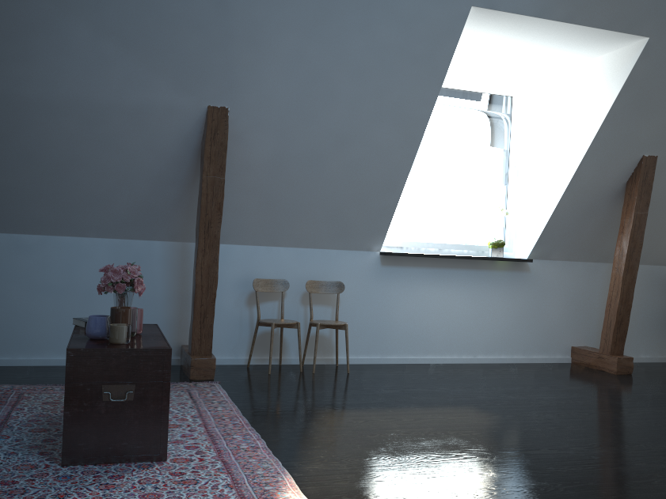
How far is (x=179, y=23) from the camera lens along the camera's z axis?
4293mm

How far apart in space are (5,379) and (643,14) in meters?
4.98

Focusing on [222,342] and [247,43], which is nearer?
[247,43]

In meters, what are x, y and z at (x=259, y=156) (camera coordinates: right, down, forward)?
(-0.53, -0.66, 5.05)

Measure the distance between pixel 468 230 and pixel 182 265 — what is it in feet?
58.9

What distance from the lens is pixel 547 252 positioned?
251 inches

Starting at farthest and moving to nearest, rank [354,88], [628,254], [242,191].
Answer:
1. [628,254]
2. [242,191]
3. [354,88]

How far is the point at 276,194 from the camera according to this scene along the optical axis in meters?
5.31

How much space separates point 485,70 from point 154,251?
127 inches

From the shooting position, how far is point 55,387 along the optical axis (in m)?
4.40

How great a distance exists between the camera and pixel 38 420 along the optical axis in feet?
11.8

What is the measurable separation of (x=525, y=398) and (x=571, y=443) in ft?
3.62

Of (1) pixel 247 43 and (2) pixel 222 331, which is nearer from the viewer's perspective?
(1) pixel 247 43

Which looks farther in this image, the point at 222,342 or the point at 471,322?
the point at 471,322

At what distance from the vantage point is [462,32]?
5.15 m

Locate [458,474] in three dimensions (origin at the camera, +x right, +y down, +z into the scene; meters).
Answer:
(0.54, 0.98, 3.03)

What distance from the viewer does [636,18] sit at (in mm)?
4911

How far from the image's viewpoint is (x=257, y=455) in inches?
125

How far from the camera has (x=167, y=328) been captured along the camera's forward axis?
17.7 feet

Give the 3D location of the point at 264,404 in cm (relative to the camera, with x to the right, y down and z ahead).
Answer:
(-41, 93, 421)

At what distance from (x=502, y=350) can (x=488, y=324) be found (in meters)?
0.28

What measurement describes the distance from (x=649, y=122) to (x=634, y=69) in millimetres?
566

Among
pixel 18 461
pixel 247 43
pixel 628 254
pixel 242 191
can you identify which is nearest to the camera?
pixel 18 461
